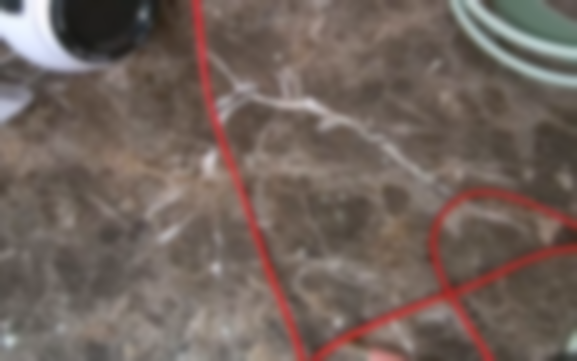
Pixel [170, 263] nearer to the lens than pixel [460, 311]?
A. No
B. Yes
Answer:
A
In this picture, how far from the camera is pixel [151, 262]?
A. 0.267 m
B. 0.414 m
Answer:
A
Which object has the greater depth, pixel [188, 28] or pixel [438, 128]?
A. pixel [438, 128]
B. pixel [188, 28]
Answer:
B
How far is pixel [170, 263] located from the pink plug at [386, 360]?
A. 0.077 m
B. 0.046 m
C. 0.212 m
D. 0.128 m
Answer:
D
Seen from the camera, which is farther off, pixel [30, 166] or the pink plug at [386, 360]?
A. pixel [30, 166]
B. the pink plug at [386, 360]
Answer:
A
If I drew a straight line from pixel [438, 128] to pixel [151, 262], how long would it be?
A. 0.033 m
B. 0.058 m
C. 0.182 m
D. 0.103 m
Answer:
C
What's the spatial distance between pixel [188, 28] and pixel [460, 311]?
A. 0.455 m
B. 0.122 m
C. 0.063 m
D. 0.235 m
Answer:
D
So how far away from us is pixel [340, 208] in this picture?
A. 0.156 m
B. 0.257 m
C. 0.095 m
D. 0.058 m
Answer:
B
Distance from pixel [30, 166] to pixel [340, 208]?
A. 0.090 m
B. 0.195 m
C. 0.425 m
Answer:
B
